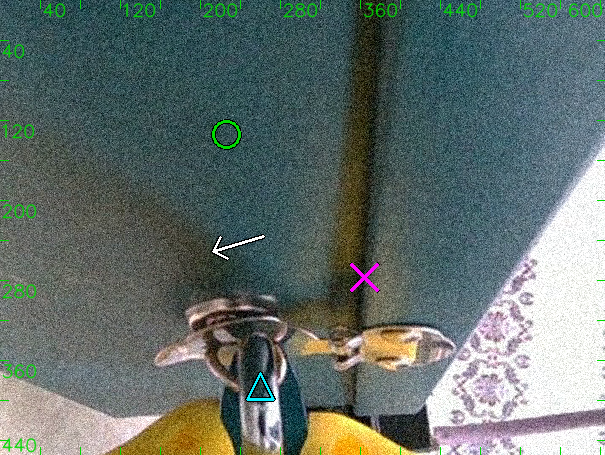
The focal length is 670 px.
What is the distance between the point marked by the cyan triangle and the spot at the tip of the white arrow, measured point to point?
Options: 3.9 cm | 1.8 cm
1.8 cm
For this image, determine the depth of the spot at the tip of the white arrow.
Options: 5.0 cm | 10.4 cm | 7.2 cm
7.2 cm
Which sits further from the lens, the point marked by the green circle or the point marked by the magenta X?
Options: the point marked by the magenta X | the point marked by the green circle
the point marked by the magenta X
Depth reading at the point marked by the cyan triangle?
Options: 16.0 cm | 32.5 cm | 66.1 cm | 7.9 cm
7.9 cm
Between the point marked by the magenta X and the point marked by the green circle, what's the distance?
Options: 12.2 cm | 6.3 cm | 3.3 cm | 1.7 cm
3.3 cm
